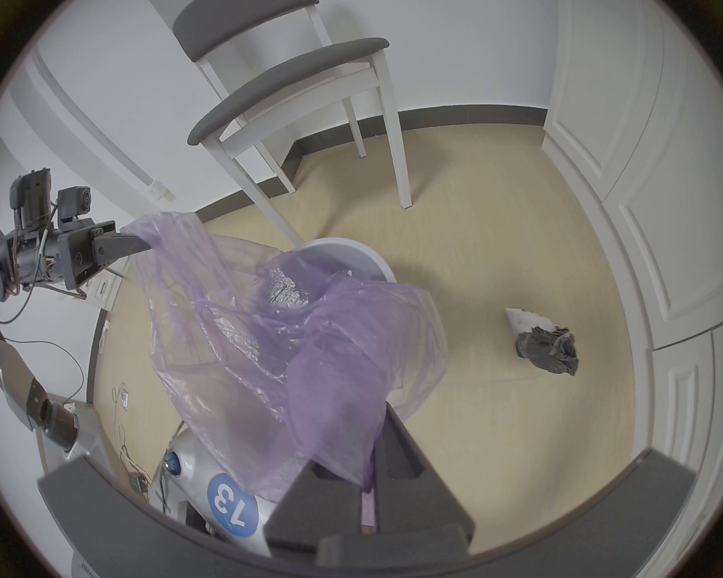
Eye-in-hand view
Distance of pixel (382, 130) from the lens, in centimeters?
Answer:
79.1 cm
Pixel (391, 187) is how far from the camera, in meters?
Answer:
0.644 m
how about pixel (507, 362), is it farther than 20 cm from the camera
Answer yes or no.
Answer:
yes
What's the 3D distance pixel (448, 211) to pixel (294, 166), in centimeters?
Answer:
71.9 cm
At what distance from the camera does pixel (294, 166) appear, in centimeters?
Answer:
83.9 cm
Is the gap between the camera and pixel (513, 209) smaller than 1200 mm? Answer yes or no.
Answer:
yes
